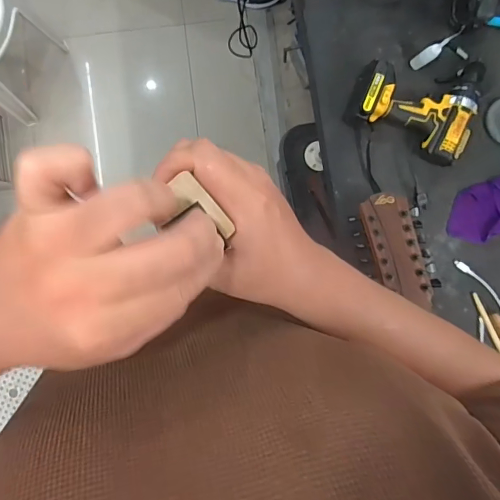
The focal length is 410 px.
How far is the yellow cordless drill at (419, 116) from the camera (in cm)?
73.0
